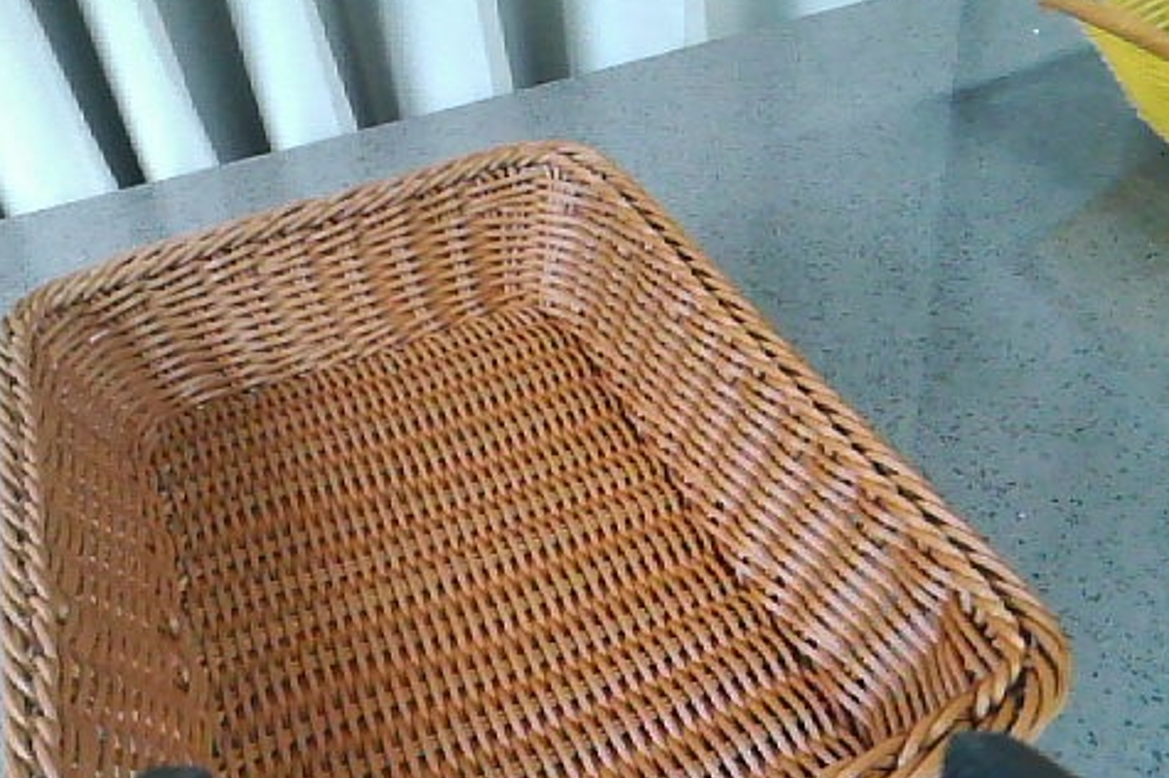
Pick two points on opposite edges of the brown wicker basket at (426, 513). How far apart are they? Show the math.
Physical size ~ 23.9 cm
Edge pixels: (8, 757), (836, 396)
Size in the image = sqrt((836 - 8)**2 + (757 - 396)**2) = 903 px
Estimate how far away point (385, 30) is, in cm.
67.1
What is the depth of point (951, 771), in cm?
10.2
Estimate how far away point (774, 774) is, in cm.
32.4
